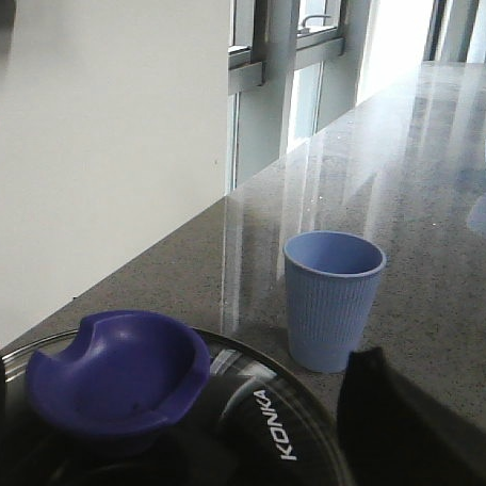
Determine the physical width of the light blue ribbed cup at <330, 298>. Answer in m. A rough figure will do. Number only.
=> 0.07
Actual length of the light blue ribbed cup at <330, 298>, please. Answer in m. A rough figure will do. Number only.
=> 0.13
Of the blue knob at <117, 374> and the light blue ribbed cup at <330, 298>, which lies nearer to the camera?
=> blue knob
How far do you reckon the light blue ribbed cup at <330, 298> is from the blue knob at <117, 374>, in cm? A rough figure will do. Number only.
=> 28
